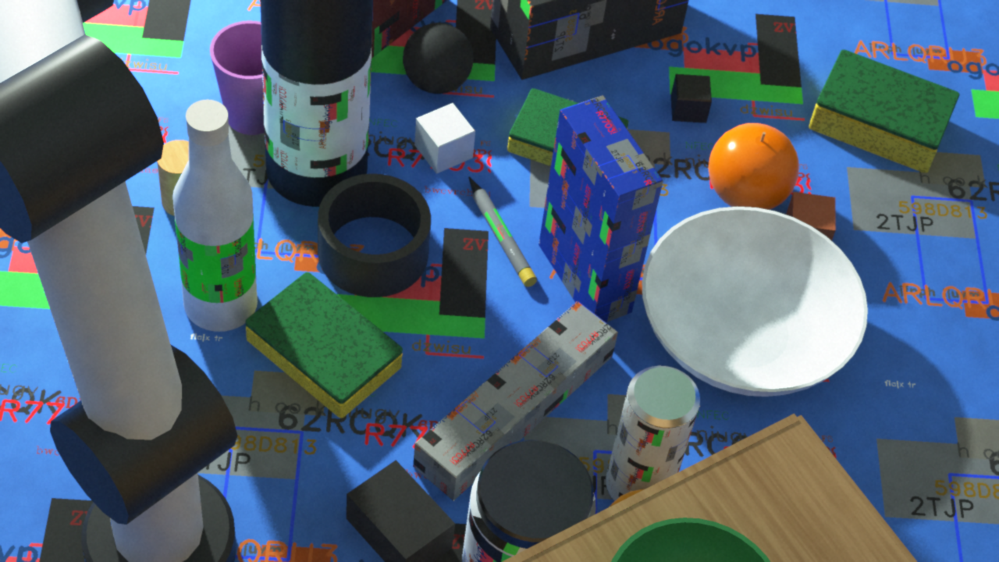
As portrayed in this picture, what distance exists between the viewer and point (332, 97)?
1470 millimetres

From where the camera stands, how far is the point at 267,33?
143.7 cm

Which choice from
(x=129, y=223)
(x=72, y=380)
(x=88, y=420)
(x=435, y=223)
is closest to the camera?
(x=129, y=223)

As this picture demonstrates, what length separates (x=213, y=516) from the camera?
53.42 inches

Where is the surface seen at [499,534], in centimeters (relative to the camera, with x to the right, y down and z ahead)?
(0.0, 17.6, 128.5)

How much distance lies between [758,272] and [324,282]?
14.41 inches

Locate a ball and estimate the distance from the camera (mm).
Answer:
(438,58), 1617 mm

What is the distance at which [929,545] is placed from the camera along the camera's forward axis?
1.43m

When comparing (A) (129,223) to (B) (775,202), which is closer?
(A) (129,223)

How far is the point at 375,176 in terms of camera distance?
5.058ft

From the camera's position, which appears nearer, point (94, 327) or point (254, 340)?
point (94, 327)

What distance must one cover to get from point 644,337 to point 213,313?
1.157ft

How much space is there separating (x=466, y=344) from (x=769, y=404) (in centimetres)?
25.1

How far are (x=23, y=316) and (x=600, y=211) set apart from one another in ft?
1.55

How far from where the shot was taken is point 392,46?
1.70 meters

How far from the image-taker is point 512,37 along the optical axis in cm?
167.2

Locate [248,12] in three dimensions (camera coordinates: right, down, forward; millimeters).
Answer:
(-232, -248, 1707)

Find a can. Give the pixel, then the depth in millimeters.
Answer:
(652,429), 1326 millimeters

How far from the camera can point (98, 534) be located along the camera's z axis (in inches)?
52.79
